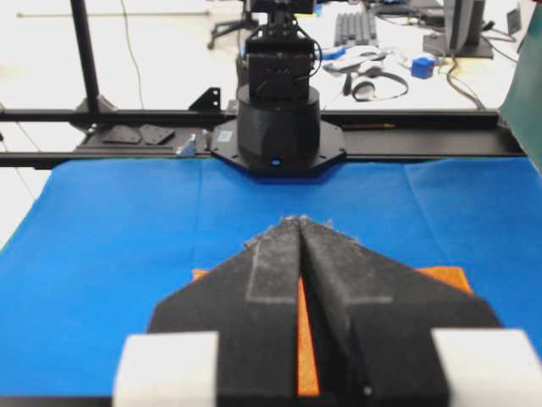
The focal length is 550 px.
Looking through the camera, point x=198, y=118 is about 91.7 centimetres away.
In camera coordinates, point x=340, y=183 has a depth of 75.3 centimetres.
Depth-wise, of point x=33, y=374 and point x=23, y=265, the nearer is point x=33, y=374.
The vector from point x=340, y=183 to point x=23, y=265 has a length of 40.8 centimetres.
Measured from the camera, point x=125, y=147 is 84.4 centimetres away.
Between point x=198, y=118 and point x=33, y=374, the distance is 54.2 centimetres.
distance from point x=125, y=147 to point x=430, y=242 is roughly 47.4 centimetres
